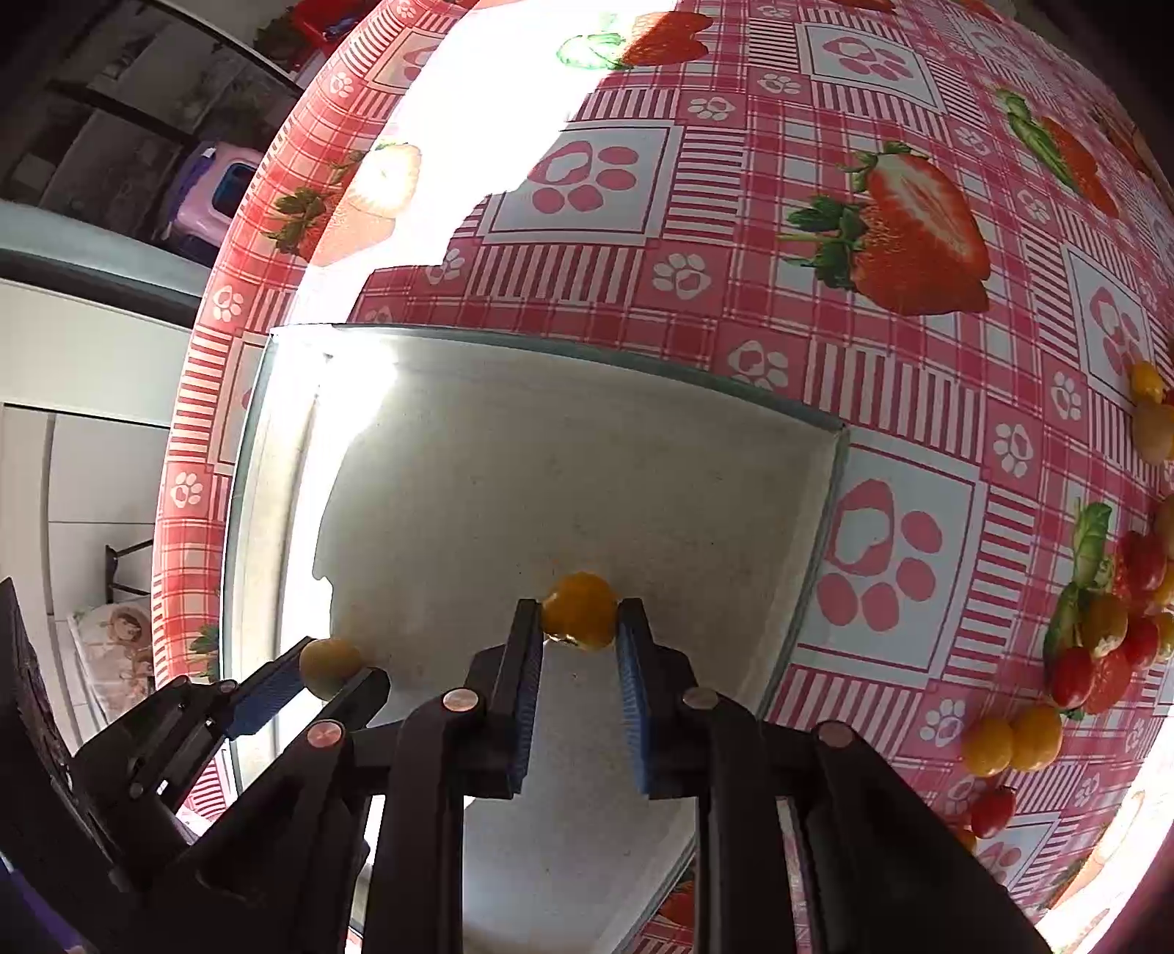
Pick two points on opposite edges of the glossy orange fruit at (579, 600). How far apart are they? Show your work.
Actual size ≈ 2.1 cm
Endpoints: (576, 647), (581, 571)
Size in the image = √((581 - 576)² + (647 - 571)²) = 76 px
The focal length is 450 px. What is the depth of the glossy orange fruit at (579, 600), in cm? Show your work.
Distance = focal length × actual size / size in the image = 450 × 2.1 / 76 = 12.4 cm
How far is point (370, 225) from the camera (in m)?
0.180
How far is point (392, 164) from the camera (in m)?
0.178
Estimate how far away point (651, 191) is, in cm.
13.8
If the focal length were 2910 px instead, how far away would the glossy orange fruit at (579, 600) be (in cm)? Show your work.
Distance = focal length × actual size / size in the image = 2910 × 2.1 / 76 = 80.4 cm
